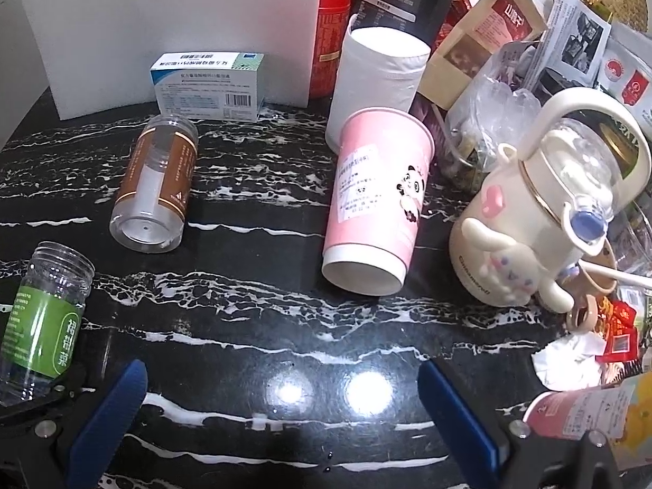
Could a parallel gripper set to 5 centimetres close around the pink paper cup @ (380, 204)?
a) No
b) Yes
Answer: a
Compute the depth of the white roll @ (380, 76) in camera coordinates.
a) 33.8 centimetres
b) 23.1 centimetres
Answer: b
